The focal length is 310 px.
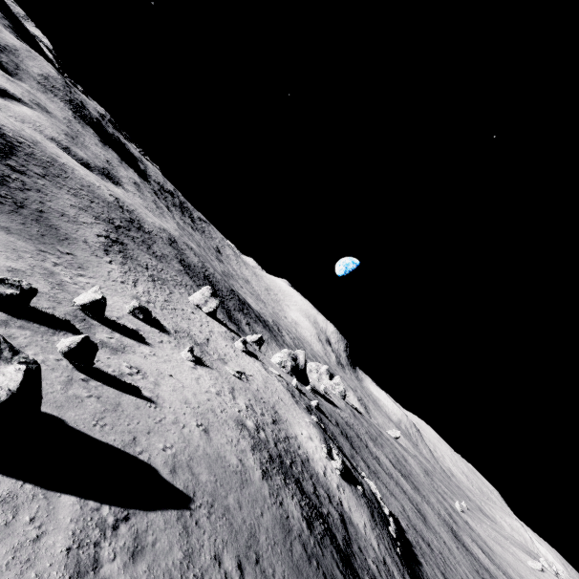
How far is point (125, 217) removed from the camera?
237 ft

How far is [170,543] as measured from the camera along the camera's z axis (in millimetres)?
9403

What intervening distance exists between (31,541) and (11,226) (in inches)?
1411

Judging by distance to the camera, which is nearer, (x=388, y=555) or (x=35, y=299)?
(x=35, y=299)

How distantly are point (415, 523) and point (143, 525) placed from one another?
192ft

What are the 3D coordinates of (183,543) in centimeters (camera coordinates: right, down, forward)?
(-338, 813, 977)

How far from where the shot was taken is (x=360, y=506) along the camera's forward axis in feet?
95.5

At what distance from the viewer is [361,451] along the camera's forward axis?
208 ft

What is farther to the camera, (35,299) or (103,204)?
(103,204)

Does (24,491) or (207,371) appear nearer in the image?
(24,491)

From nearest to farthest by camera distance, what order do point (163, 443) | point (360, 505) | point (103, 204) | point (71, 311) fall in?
point (163, 443) < point (71, 311) < point (360, 505) < point (103, 204)

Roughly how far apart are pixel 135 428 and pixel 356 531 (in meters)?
20.9

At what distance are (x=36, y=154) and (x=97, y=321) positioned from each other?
4934 centimetres

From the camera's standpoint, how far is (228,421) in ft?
71.4

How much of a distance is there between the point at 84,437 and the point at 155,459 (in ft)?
9.33

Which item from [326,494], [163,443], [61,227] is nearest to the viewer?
[163,443]

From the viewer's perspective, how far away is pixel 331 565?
1574 centimetres

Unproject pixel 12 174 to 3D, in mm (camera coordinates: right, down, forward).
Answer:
(-36859, -15272, 41455)

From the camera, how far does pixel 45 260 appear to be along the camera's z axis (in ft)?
103

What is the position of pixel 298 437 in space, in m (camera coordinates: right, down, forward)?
(0.96, 15.69, 32.24)

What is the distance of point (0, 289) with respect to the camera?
16.5 m

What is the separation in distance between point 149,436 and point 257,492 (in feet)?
21.6

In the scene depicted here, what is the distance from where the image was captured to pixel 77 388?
13.3 m
